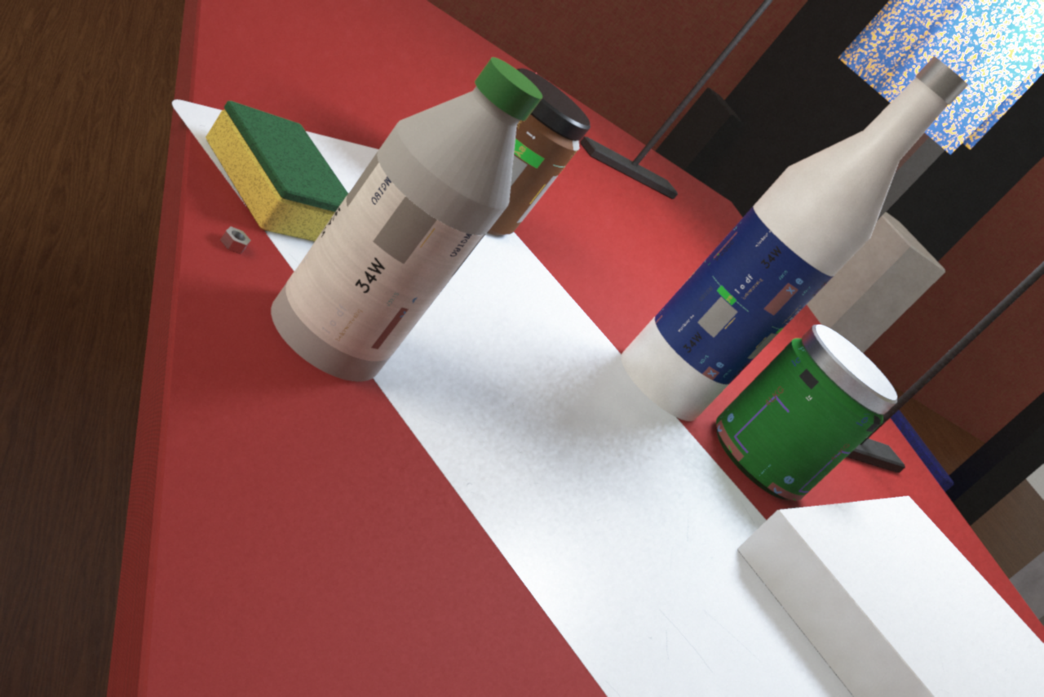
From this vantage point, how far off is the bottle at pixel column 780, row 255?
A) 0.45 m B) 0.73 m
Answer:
B)
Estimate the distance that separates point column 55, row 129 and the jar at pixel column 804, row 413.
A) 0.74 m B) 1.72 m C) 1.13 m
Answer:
B)
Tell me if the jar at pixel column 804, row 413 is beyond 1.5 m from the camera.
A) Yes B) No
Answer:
B)
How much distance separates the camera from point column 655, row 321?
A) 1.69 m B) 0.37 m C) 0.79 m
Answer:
C)
